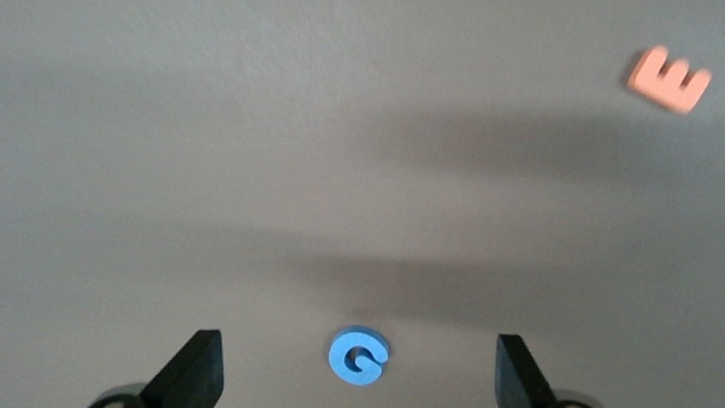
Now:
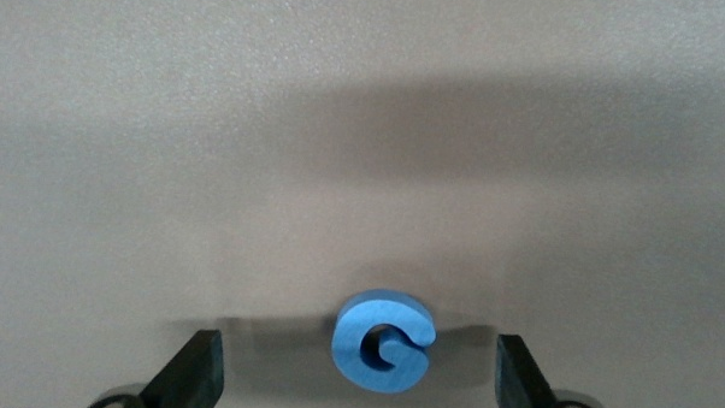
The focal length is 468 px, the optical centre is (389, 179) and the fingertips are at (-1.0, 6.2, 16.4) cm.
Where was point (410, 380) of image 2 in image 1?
[370, 379]
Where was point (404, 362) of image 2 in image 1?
[368, 369]
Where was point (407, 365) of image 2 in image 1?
[370, 370]
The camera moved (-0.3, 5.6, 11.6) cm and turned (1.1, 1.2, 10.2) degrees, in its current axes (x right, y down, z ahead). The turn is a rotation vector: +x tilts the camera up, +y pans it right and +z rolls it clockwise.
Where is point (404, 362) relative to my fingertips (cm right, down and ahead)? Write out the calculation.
Same point in image 1: (368, 369)
Lens distortion: small
With the camera's turn undone = (368, 369) rotated by (-1.1, -1.2, -10.2) degrees = (393, 381)
Disparity in y = 381 - 362 = 19 px
Pixels from centre = 381 - 179 = 202 px
Depth = (focal length * move down - pixels from centre * move ahead) / disparity = (468 * 5.6 - 202 * 11.6) / 19 = (2620.8 - 2343.2) / 19 = 277.6 / 19 = 14.6 cm
Right of the camera = (x - centre x) * depth / focal length = (404 - 389) * 14.6 / 468 = 0.5 cm
Down from the camera = (y - centre y) * depth / focal length = (362 - 179) * 14.6 / 468 = 5.7 cm
From the fingertips = (right, down, depth) - fingertips = (0.5, 5.7, 14.6) - (-1.0, 6.2, 16.4) = (1.5, -0.5, -1.8) cm
Between the fingers? yes
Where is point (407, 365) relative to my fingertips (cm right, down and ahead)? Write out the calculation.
Same point in image 1: (370, 370)
Lens distortion: small, but the shift is too small to rely on once the turn is undone
Estimated depth ~ 14.5 cm
Right of the camera = (x - centre x) * depth / focal length = (407 - 389) * 14.5 / 468 = 0.6 cm
Down from the camera = (y - centre y) * depth / focal length = (365 - 179) * 14.5 / 468 = 5.8 cm
From the fingertips = (right, down, depth) - fingertips = (0.6, 5.8, 14.5) - (-1.0, 6.2, 16.4) = (1.6, -0.4, -1.9) cm
Between the fingers? yes
